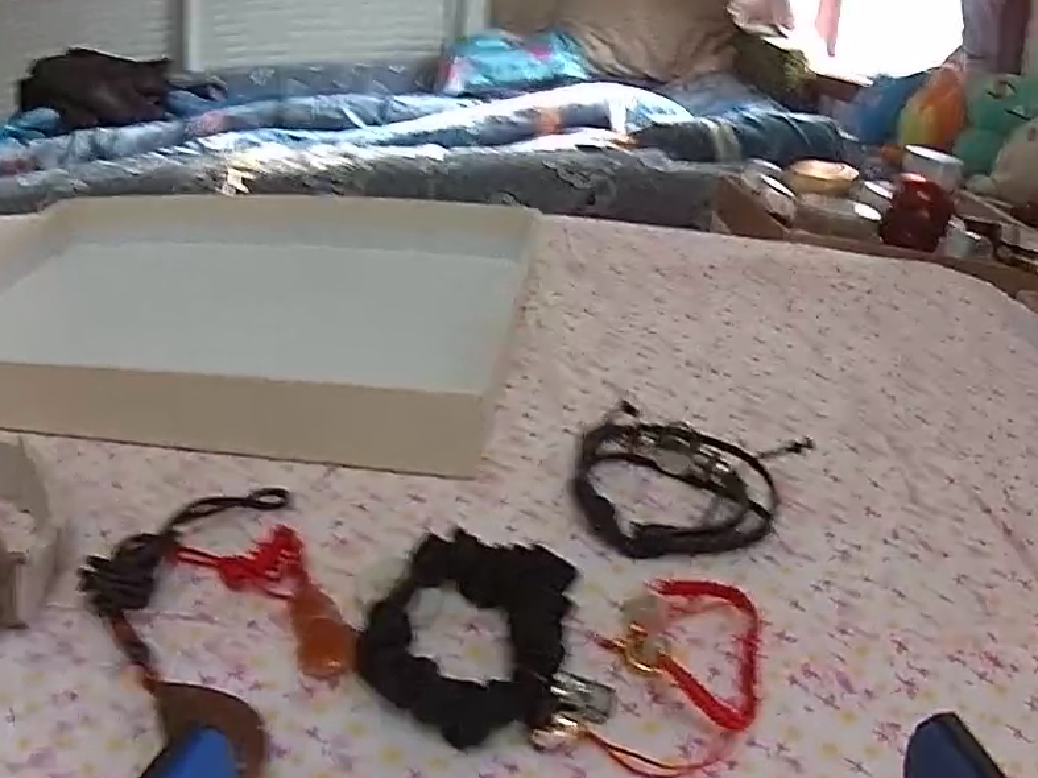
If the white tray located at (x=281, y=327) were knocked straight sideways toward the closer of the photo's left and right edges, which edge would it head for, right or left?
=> Left
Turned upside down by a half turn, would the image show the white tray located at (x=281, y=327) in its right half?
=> Yes
